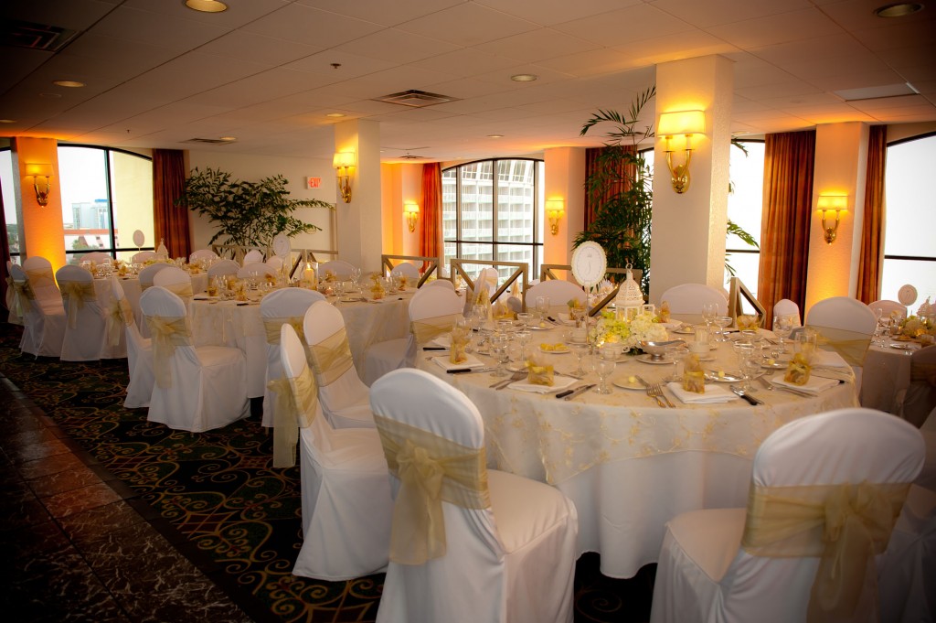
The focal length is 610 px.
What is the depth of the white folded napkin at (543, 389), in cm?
263.9
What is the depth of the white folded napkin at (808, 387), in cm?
261.9
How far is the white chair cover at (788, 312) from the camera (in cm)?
650.4
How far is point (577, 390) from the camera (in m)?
2.568
